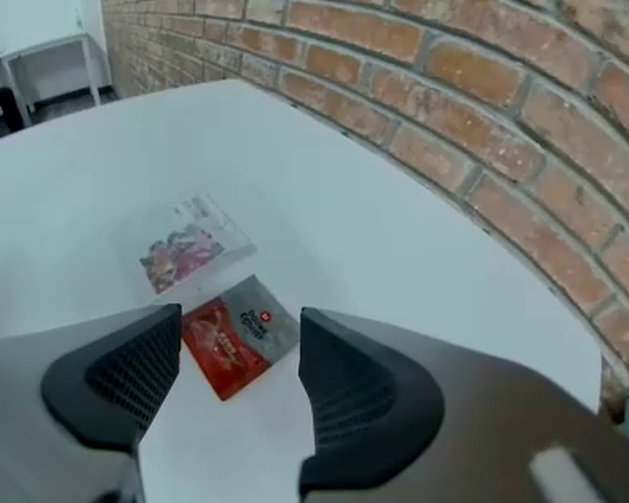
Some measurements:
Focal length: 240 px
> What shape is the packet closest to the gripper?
Flat and rectangular
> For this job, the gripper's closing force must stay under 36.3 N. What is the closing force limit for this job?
The closing force must stay under 36.3 N.
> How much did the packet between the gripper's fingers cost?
I can't tell its price from the photo.
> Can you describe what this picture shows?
A gripper with two black fingertips reaches toward two small flat packets on a white table beside a brick wall.
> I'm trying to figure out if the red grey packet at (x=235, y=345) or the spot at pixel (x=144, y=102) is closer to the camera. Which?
The red grey packet at (x=235, y=345).
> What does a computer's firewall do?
Filters network traffic
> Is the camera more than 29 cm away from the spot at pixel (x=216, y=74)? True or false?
True.
